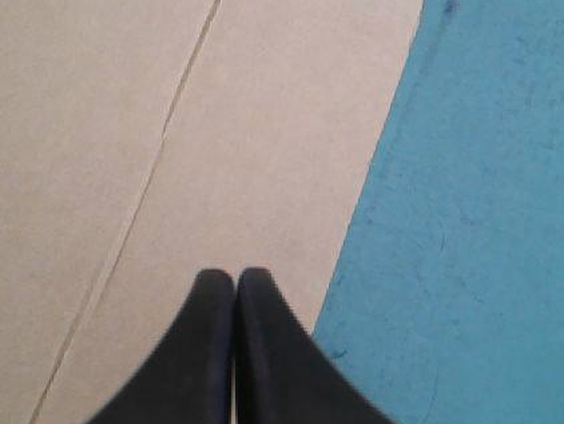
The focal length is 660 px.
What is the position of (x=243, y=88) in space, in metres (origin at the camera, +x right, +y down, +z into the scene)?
(-0.019, -0.061, 0.326)

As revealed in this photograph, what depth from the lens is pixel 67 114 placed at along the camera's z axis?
1.016 feet

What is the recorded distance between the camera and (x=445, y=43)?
0.345 meters

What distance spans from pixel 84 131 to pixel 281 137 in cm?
9.6

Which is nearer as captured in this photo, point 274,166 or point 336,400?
point 336,400

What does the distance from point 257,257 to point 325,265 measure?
0.032 m

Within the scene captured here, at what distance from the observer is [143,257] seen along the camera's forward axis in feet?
0.999

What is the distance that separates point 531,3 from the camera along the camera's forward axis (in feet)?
1.164

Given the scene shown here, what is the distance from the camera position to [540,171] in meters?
0.339

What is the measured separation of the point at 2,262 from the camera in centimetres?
29.4

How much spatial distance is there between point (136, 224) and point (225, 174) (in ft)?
0.157

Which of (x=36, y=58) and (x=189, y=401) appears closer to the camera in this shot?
(x=189, y=401)

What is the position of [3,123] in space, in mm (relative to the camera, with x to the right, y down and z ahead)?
(-133, -42, 304)

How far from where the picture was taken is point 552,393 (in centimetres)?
32.3

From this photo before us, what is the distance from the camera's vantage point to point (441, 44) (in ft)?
1.129

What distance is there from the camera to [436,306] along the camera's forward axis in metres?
0.322

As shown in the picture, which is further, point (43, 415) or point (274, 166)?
point (274, 166)

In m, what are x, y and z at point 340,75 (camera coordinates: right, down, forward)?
(0.030, -0.069, 0.334)

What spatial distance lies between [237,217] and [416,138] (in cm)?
9.8

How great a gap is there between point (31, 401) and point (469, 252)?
210 mm

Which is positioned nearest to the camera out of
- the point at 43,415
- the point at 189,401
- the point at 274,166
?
the point at 189,401

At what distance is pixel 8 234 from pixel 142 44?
0.112 m

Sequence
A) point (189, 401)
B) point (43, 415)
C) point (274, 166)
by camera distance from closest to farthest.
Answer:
point (189, 401) < point (43, 415) < point (274, 166)
